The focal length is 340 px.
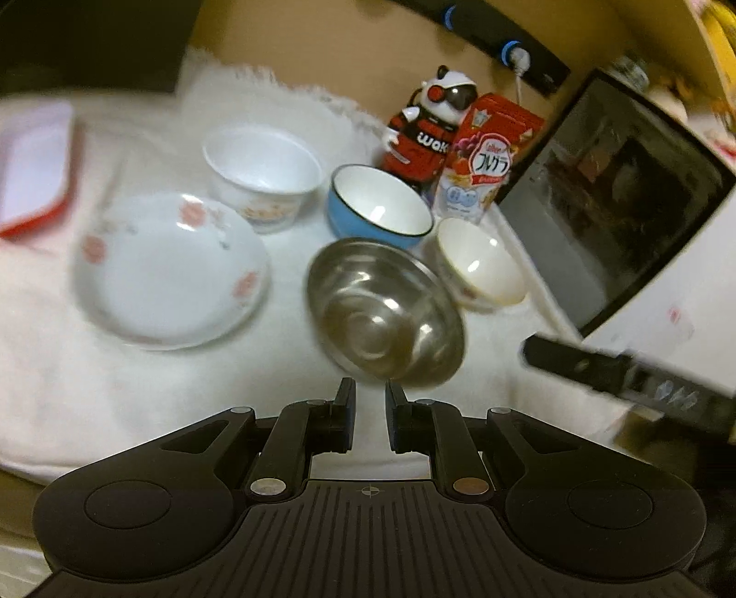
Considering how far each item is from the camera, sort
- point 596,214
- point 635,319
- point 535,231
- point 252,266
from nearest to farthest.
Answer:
point 252,266 < point 635,319 < point 596,214 < point 535,231

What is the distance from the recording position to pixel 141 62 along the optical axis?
11.26 inches

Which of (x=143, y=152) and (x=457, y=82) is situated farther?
(x=457, y=82)

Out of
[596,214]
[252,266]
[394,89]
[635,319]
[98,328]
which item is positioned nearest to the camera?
[98,328]

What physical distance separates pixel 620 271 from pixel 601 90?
1.118 feet

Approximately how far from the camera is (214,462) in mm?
64

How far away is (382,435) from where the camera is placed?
297mm

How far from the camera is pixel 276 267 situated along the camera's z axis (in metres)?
0.364

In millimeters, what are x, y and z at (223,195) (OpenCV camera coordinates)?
(-150, -110, 325)

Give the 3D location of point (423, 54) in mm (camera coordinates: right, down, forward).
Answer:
(97, -426, 476)

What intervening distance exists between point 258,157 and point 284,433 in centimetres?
42.1

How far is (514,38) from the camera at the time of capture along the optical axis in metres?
0.434

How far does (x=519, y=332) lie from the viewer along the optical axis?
484 mm

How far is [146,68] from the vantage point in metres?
0.296

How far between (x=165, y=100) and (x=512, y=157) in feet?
1.999

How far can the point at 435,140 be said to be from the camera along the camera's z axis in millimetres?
490

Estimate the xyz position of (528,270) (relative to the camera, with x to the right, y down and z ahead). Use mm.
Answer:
(285, -55, 563)

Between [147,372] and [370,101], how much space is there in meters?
0.544

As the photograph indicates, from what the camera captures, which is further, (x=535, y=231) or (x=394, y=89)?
(x=535, y=231)

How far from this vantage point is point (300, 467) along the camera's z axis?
67 millimetres

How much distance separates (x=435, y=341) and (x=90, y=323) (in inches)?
12.96

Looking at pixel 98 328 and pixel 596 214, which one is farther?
pixel 596 214

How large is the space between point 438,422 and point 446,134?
1.654 ft
